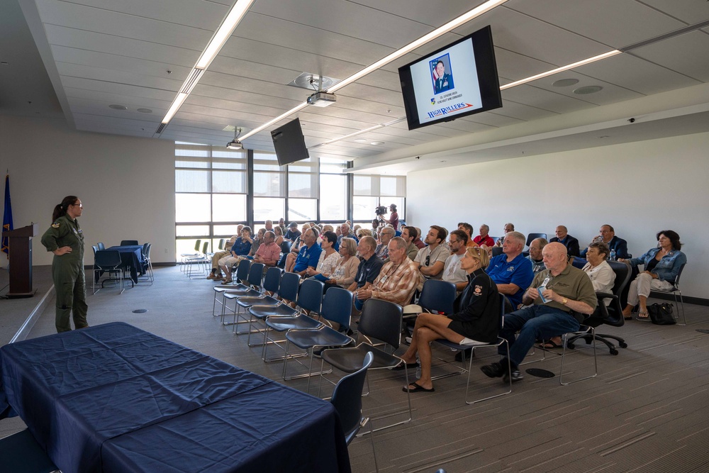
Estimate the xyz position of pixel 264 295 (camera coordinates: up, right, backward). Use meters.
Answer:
(-0.82, -1.25, -5.62)

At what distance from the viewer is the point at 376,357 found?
320 cm

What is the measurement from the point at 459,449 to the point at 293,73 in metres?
5.03

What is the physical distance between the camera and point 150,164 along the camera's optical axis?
11.6 meters

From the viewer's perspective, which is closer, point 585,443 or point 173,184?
point 585,443

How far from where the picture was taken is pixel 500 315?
3.61 metres

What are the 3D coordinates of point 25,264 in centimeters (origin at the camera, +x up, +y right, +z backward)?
(-44, -527, -646)

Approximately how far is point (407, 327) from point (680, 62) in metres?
4.80

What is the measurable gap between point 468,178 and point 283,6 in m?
8.99

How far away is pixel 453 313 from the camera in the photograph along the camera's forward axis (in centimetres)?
423

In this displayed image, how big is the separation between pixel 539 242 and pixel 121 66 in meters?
6.23

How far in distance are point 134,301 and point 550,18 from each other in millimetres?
7519

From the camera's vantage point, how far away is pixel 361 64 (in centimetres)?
530

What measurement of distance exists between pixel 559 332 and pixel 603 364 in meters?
1.03

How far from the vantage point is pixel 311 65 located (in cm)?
539

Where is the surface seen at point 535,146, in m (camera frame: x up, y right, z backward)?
(1.92, 3.87, -8.62)

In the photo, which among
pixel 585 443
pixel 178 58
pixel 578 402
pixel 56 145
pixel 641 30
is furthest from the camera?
pixel 56 145

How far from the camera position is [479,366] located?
14.0 feet

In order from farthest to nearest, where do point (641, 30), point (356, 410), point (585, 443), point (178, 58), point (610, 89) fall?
1. point (610, 89)
2. point (178, 58)
3. point (641, 30)
4. point (585, 443)
5. point (356, 410)

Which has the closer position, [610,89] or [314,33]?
[314,33]

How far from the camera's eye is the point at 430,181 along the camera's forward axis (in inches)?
522

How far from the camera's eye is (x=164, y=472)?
125 centimetres
